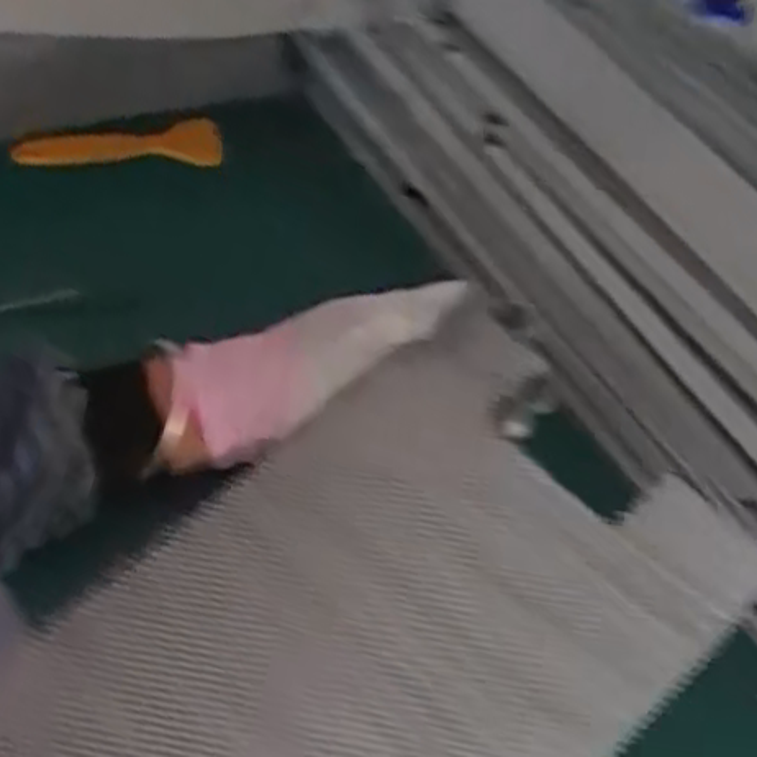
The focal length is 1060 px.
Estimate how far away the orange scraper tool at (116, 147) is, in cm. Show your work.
Edges: (9, 148), (223, 148)
Real span across the line of sight: about 14.3 cm
Span in pixels = 223 - 9 = 214 px
Distance from the camera = focal length * real span / span in pixels = 1060 * 14.3 / 214 = 70.8 cm
